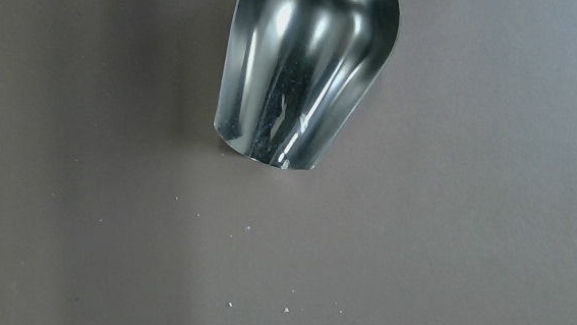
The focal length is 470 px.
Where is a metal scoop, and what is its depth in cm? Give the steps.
Location: (316, 19)
Edge pixels: (235, 11), (393, 42)
Apparent size = √((393 − 235)² + (42 − 11)²) = 161 px
Real size ≈ 9.5 cm
Depth = focal length × real size / apparent size = 470 × 9.5 / 161 = 27.7 cm
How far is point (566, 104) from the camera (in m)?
0.323
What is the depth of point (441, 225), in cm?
32.8
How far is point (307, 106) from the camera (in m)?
0.298
